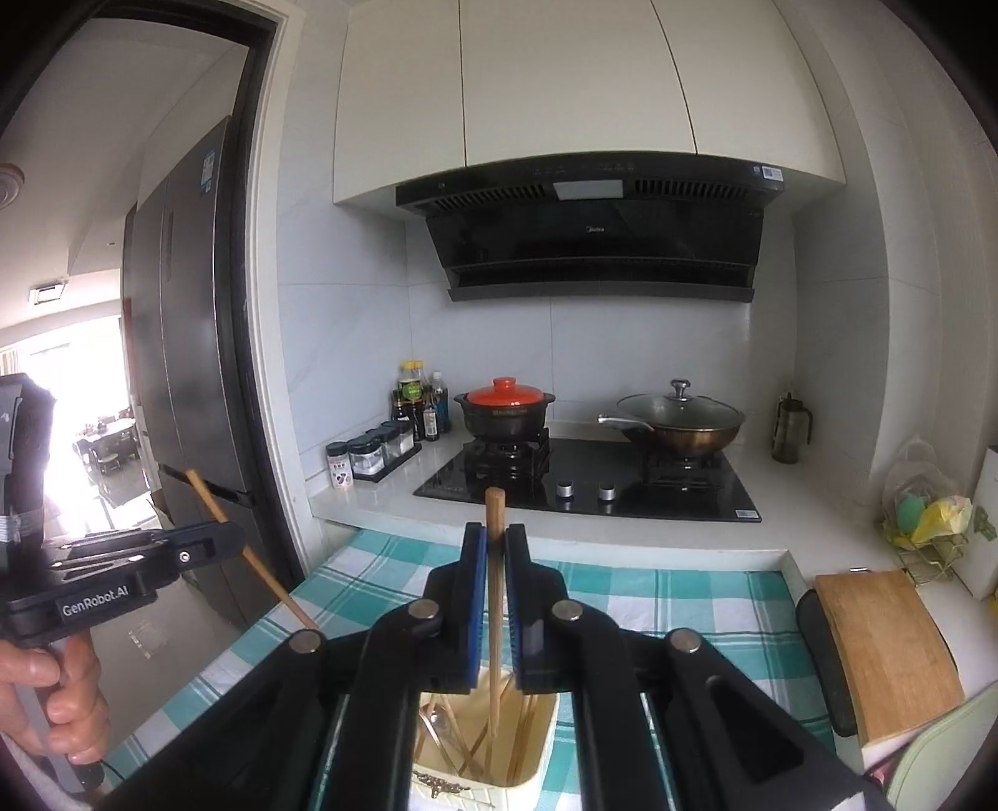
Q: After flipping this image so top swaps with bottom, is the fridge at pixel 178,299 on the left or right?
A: left
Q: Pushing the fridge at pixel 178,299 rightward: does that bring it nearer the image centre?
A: yes
